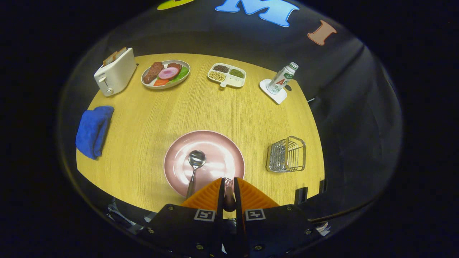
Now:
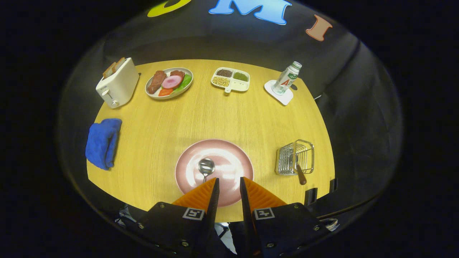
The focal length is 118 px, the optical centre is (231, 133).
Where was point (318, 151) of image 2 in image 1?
[309, 151]
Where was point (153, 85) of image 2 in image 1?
[149, 75]
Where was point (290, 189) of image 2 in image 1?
[280, 186]
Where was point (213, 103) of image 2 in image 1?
[207, 96]
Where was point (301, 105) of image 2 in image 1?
[294, 105]
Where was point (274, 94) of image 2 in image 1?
[268, 92]
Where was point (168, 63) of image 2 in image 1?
[166, 55]
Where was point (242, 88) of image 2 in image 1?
[238, 84]
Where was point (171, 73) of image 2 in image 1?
[168, 65]
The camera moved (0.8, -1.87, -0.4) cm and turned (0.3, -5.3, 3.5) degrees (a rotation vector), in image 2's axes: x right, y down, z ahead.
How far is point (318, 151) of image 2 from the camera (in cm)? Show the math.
Same point in image 1: (309, 151)
Lens distortion: too large to triangulate
Estimated depth ~ 37.7 cm
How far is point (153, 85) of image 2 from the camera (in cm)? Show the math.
Same point in image 1: (149, 75)
Lens distortion: too large to triangulate
Estimated depth ~ 32.6 cm
